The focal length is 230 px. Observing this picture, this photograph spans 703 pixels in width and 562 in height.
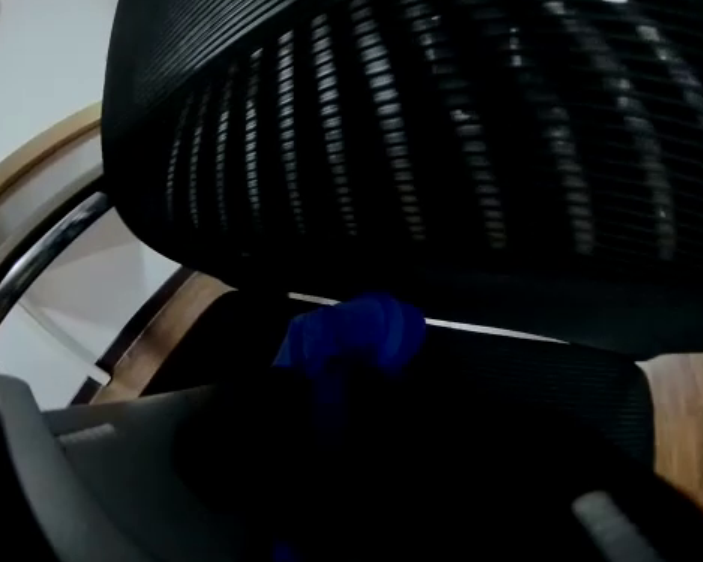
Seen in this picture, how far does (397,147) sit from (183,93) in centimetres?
13.9

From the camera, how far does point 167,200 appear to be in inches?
5.73

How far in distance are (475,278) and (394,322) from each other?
49mm

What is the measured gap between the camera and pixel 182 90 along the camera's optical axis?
0.090 m

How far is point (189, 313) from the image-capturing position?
1025 millimetres

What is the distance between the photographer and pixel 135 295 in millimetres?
956

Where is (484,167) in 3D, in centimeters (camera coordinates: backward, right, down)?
(-6.9, 4.9, -4.0)

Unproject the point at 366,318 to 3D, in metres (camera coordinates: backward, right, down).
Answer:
(-0.124, 0.008, 0.021)

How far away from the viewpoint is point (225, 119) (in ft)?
0.317

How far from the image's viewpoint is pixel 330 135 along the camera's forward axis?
0.086 metres

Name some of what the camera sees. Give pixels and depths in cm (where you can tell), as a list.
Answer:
- cloth [354, 334]
- black chair seat [538, 382]
- ribbed backrest [463, 101]: 5.8 cm

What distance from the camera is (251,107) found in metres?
0.089

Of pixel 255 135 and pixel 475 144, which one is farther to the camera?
pixel 255 135

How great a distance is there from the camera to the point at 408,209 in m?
0.095

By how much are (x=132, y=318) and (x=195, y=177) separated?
4.610 feet

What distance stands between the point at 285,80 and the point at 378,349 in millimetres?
141
